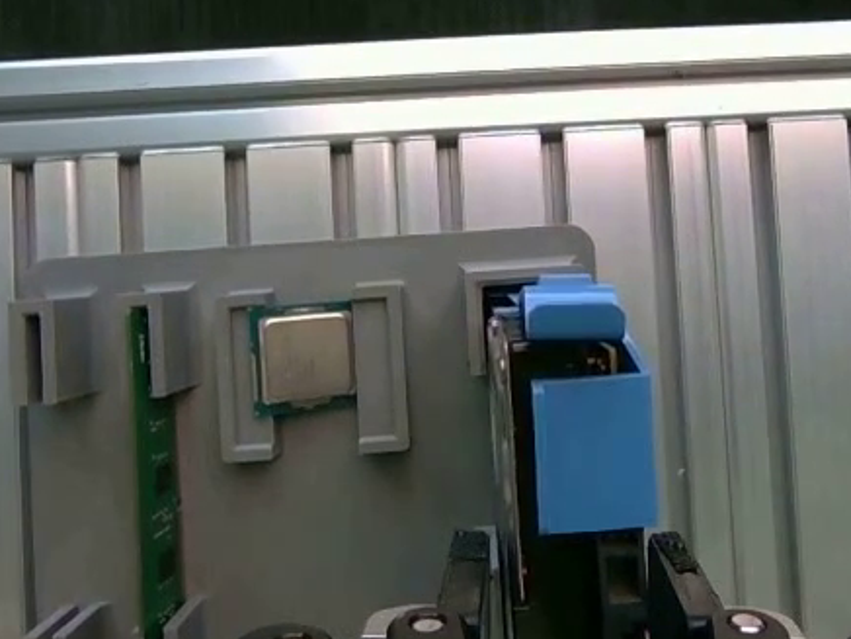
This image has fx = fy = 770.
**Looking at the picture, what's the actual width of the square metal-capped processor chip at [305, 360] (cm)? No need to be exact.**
3 cm.

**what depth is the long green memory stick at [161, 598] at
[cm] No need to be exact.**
26 cm.

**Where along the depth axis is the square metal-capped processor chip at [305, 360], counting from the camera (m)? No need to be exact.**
0.27 m.

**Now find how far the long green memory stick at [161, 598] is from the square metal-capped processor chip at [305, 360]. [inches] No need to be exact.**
4 in.

